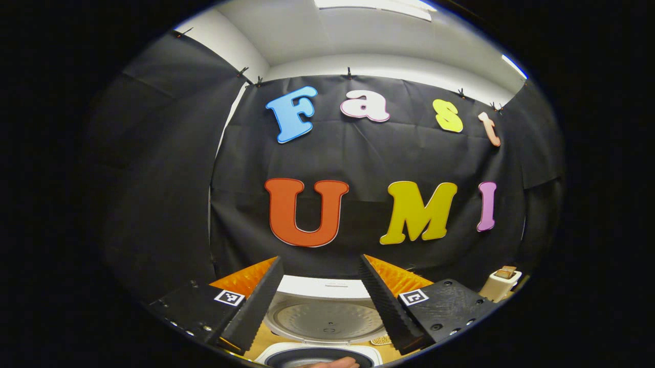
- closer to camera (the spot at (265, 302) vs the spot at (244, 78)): the spot at (265, 302)
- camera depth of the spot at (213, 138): 55.5 cm
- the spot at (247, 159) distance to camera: 60.9 cm
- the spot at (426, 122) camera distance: 58.1 cm
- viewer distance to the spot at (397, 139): 57.9 cm
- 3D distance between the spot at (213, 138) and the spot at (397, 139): 77.3 cm
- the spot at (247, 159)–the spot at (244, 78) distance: 59.7 cm
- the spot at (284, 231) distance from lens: 55.0 cm
